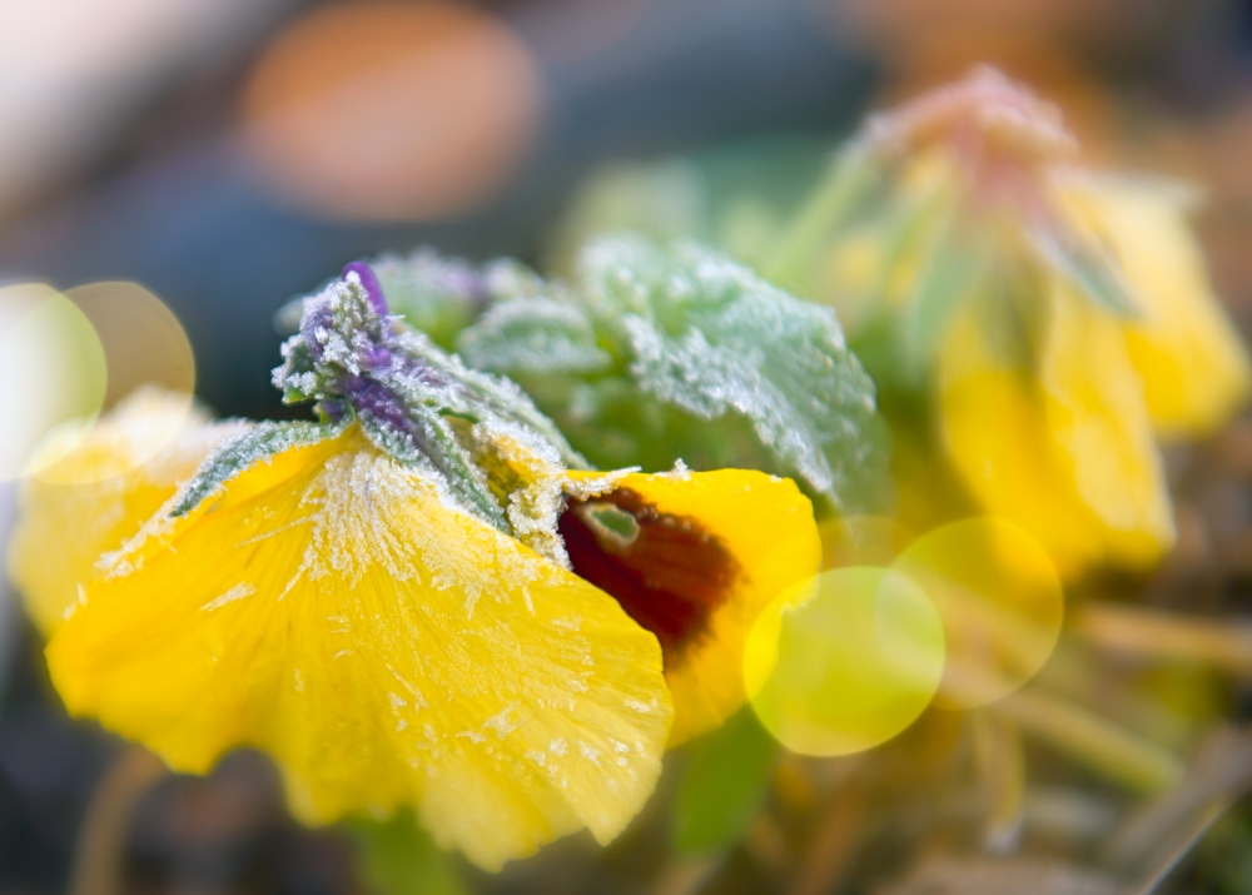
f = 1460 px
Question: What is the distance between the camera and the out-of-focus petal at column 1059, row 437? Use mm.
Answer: 112 millimeters

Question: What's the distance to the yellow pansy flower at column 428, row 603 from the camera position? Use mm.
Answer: 85 millimeters

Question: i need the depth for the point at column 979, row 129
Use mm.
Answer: 113 millimeters

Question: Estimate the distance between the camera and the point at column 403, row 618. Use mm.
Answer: 85 millimeters

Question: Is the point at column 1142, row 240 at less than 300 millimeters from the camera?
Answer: Yes

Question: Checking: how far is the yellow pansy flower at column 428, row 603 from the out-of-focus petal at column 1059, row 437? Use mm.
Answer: 53 millimeters

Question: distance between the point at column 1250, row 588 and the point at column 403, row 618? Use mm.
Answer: 97 millimeters

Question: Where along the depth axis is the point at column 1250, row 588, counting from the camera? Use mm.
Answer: 146 millimeters

